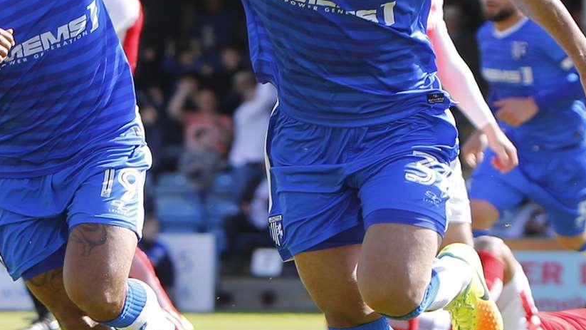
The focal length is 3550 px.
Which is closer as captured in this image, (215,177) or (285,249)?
(285,249)

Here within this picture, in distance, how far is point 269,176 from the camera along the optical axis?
12410mm

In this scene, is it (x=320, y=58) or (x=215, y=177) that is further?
(x=215, y=177)

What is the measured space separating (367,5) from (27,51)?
56.0 inches

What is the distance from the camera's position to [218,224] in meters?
40.9

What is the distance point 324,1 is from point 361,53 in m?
0.25

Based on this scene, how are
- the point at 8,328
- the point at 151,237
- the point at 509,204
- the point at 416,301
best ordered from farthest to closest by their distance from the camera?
the point at 151,237
the point at 8,328
the point at 509,204
the point at 416,301

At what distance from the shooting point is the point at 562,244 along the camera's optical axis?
2223cm

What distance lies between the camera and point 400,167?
11575mm

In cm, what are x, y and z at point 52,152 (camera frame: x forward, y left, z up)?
(1261, 86, 4)

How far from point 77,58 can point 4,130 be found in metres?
0.37

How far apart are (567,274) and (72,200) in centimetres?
2397

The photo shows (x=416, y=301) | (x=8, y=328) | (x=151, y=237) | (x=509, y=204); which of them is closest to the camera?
(x=416, y=301)

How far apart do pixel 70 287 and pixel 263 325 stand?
65.5ft

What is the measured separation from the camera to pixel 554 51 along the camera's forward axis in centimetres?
2086

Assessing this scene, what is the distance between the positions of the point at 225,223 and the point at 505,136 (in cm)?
2159

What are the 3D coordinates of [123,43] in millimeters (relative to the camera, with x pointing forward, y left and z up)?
(19803, 946, 676)

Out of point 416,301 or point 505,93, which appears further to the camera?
point 505,93

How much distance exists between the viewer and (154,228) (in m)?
36.8

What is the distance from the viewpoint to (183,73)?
144ft

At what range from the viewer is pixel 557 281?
119 ft

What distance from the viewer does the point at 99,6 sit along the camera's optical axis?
518 inches

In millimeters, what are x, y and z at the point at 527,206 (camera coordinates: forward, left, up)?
(37076, -2448, -430)
